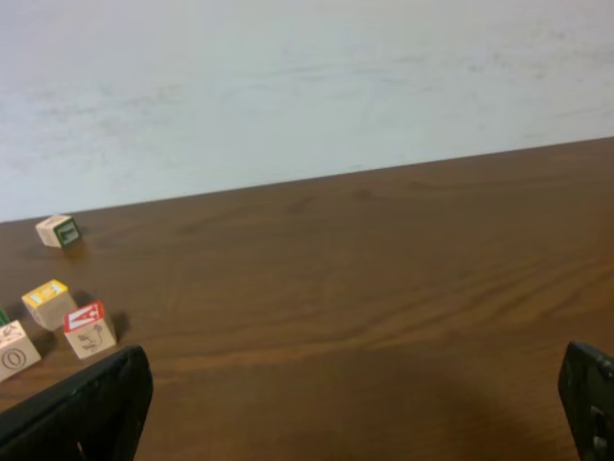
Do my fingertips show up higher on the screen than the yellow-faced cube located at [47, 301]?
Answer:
no
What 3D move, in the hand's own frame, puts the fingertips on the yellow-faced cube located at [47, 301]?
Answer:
left 0.266 m, down 0.138 m, forward 0.230 m
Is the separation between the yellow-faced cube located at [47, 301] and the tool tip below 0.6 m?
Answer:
yes
